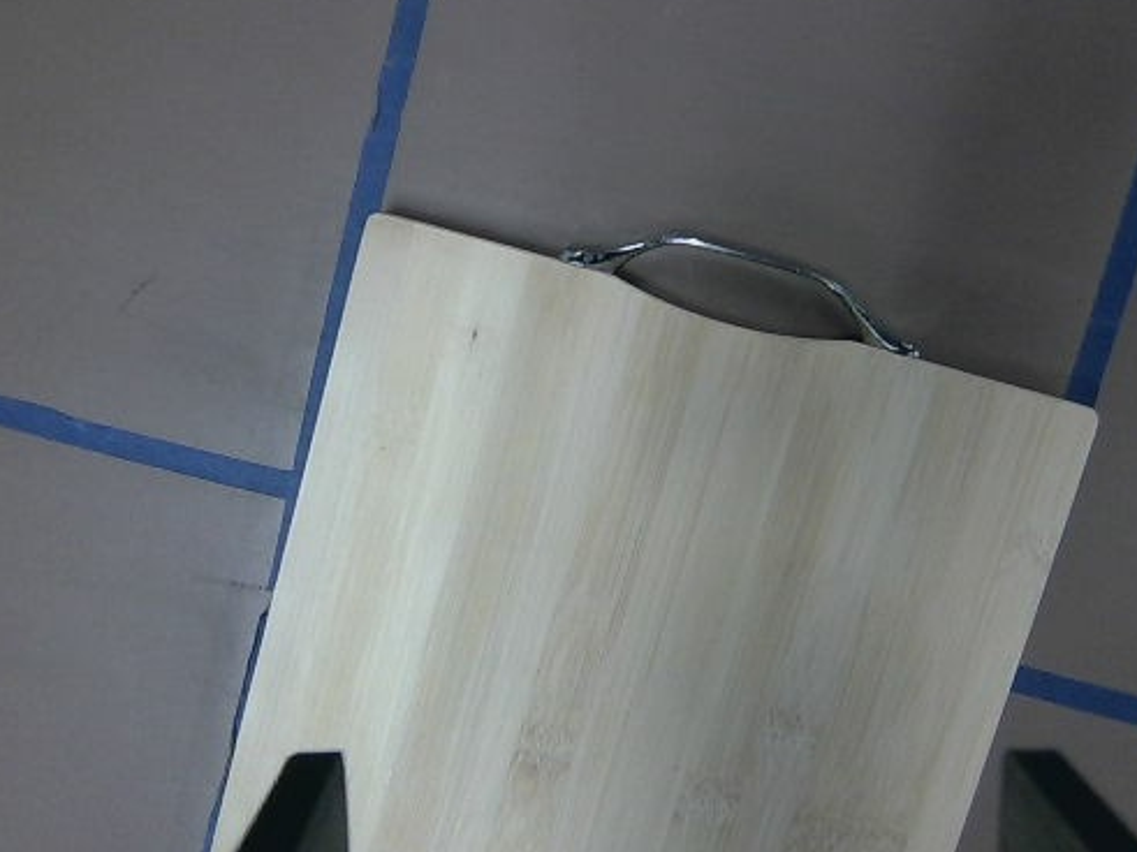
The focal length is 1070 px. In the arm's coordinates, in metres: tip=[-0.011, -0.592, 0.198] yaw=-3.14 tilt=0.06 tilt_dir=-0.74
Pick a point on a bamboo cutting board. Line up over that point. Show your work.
Bamboo cutting board: at (658, 593)
Going straight down, the gripper lands at: (651, 533)
Gap right in the image ≈ 0.002 m
Gap up in the image ≈ -0.020 m
Image right, in the arm's axes = (cos(yaw), sin(yaw)) = (cos(-3.14), sin(-3.14)) = (-1.000, -0.002)
Image up, in the arm's axes = (-sin(yaw), cos(yaw)) = (0.002, -1.000)
Move = gap right × image right + gap up × image up = 0.002 × (-1.000, -0.002) + (-0.020) × (0.002, -1.000) = (-0.002, 0.020) m
Target = tip + move = (-0.011, -0.592) + (-0.002, 0.020) = (-0.013, -0.572) m
Length of the move = √((-0.002)² + 0.020²) = 0.02010 m
Lined up before moving (within 0.02 m)? 0.02010 ≥ 0.02, so no
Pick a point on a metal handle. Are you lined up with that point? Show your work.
Metal handle: at (876, 334)
Going straight down, the gripper lands at: (651, 533)
Gap right in the image ≈ 0.072 m
Gap up in the image ≈ 0.063 m
Image right, in the arm's axes = (cos(yaw), sin(yaw)) = (cos(-3.14), sin(-3.14)) = (-1.000, -0.002)
Image up, in the arm's axes = (-sin(yaw), cos(yaw)) = (0.002, -1.000)
Move = gap right × image right + gap up × image up = 0.072 × (-1.000, -0.002) + 0.063 × (0.002, -1.000) = (-0.072, -0.063) m
Target = tip + move = (-0.011, -0.592) + (-0.072, -0.063) = (-0.083, -0.655) m
Length of the move = √((-0.072)² + (-0.063)²) = 0.096 m
Lined up (within 0.02 m)? 0.096 ≥ 0.02, so no
